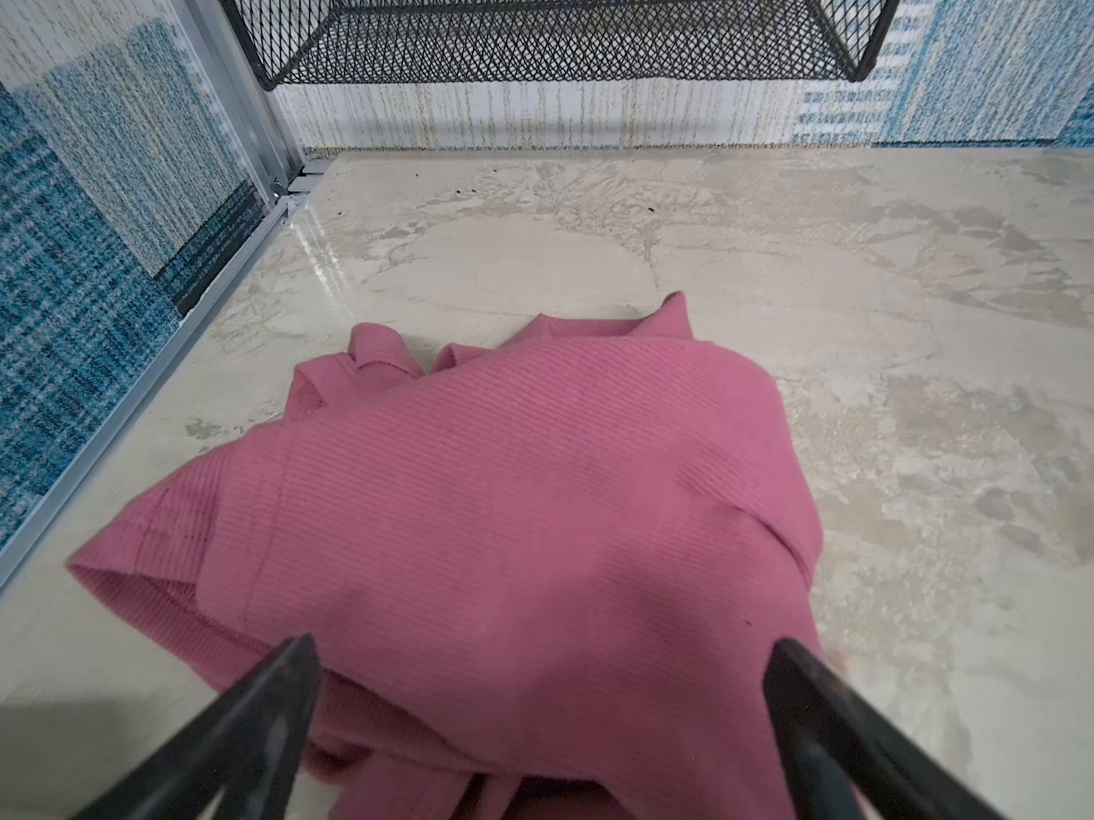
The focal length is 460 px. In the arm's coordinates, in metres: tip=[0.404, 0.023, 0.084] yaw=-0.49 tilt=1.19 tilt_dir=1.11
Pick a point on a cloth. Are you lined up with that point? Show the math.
Cloth: at (511, 502)
Going straight down, the gripper lands at: (540, 694)
Offset right in the image: about -0.006 m
Offset up in the image: about 0.037 m
Image right, in the arm's axes = (cos(yaw), sin(yaw)) = (cos(-0.49), sin(-0.49)) = (0.882, -0.471)
Image up, in the arm's axes = (-sin(yaw), cos(yaw)) = (0.471, 0.882)
Move = offset right * image right + offset up * image up = -0.006 * (0.882, -0.471) + 0.037 * (0.471, 0.882) = (0.012, 0.035) m
Goal = tip + move = (0.404, 0.023) + (0.012, 0.035) = (0.416, 0.058) m
Length of the move = sqrt(0.012^2 + 0.035^2) = 0.037 m
Lined up (within 0.02 m)? 0.037 >= 0.02, so no
